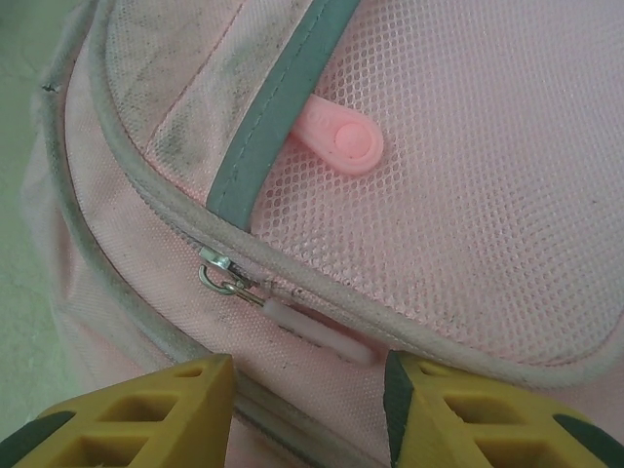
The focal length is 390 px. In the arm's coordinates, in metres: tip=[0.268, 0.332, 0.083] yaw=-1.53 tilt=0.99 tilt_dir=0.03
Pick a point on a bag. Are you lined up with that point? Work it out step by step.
Bag: pixel (425, 209)
Spot straight below the gripper: (312, 370)
Offset right in the image ≈ 0.027 m
Offset up in the image ≈ 0.034 m
Image right, in the arm's axes = (cos(yaw), sin(yaw)) = (cos(-1.53), sin(-1.53)) = (0.041, -0.999)
Image up, in the arm's axes = (-sin(yaw), cos(yaw)) = (0.999, 0.041)
Move = offset right * image right + offset up * image up = 0.027 * (0.041, -0.999) + 0.034 * (0.999, 0.041) = (0.035, -0.026) m
Target = tip + move = (0.268, 0.332) + (0.035, -0.026) = (0.303, 0.306) m
Distance to move = sqrt(0.035^2 + (-0.026)^2) = 0.044 m
Lined up (within 0.02 m)? 0.044 >= 0.02, so no
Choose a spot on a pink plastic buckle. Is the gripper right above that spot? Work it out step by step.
Pink plastic buckle: pixel (345, 138)
Spot straight below the gripper: (312, 370)
Offset right in the image ≈ 0.007 m
Offset up in the image ≈ 0.046 m
Image right, in the arm's axes = (cos(yaw), sin(yaw)) = (cos(-1.53), sin(-1.53)) = (0.041, -0.999)
Image up, in the arm's axes = (-sin(yaw), cos(yaw)) = (0.999, 0.041)
Move = offset right * image right + offset up * image up = 0.007 * (0.041, -0.999) + 0.046 * (0.999, 0.041) = (0.046, -0.005) m
Target = tip + move = (0.268, 0.332) + (0.046, -0.005) = (0.314, 0.327) m
Distance to move = sqrt(0.046^2 + (-0.005)^2) = 0.046 m
Lined up (within 0.02 m)? 0.046 >= 0.02, so no
